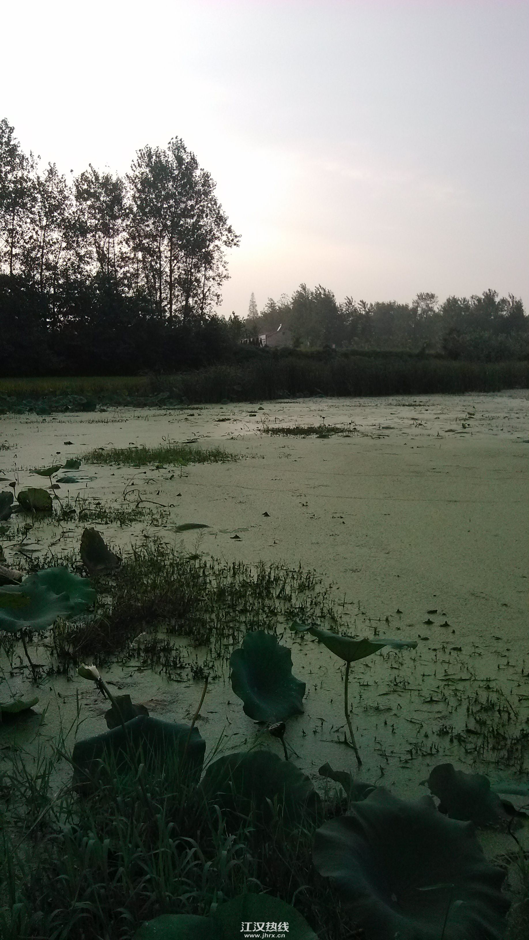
Of point (456,707) and the lotus leaf at (140,745), the shallower in depth is the lotus leaf at (140,745).
Of the two, point (84,718) and point (180,761), the farther is point (84,718).
From the viewpoint of this photo, the lotus stem at (347,714) is 3.50 m away.
